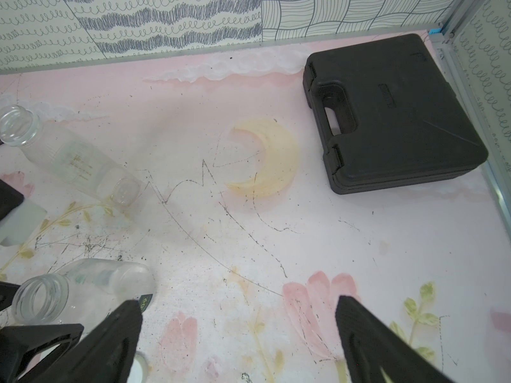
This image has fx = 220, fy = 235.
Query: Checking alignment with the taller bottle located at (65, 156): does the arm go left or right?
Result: left
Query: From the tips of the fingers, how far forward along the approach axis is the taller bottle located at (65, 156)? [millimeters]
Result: roughly 186 mm
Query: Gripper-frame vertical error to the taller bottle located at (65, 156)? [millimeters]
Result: 2 mm up
